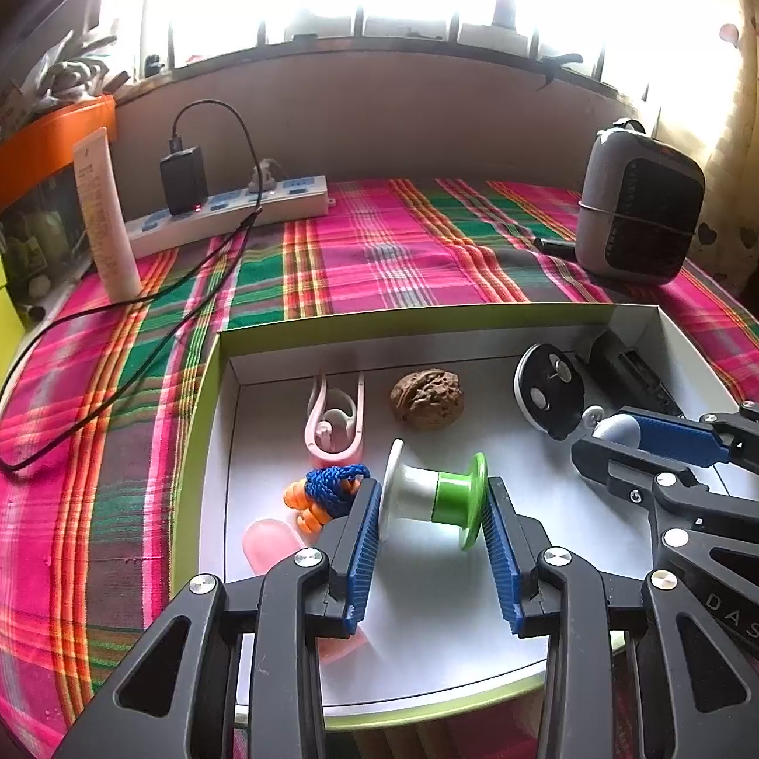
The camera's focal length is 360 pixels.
Camera-to-walnut range? Answer: 5.3 in
Depth of the pink clip from the viewer? Answer: 5.4 in
Width of the walnut please. Answer: 1.1 in
Determine the distance from the pink clip near (335, 420) to the walnut near (425, 399). Answer: 1.4 in
